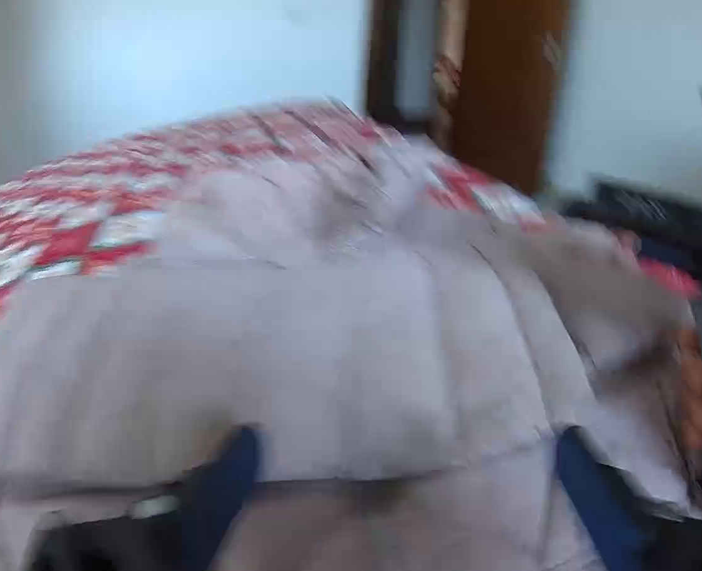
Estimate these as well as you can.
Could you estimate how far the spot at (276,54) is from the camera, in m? 1.86 metres
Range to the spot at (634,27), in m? 1.12 metres
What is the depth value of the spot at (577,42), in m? 1.49 metres
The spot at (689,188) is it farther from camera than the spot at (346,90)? No
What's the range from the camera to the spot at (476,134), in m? 2.42 metres
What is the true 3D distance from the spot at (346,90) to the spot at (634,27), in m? 1.63 metres
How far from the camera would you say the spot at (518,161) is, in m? 2.09 metres
